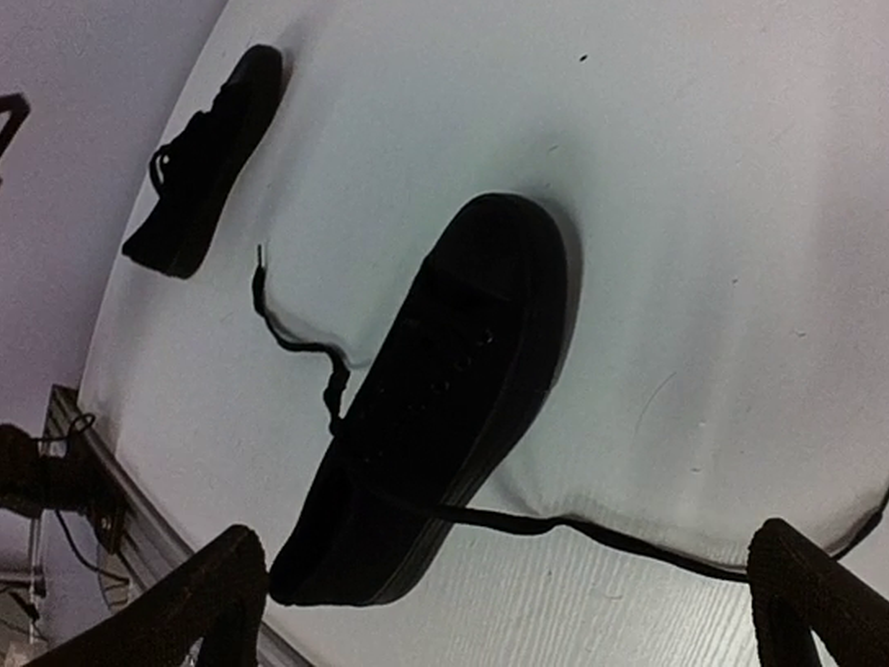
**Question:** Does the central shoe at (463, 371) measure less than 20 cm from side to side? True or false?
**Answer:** True.

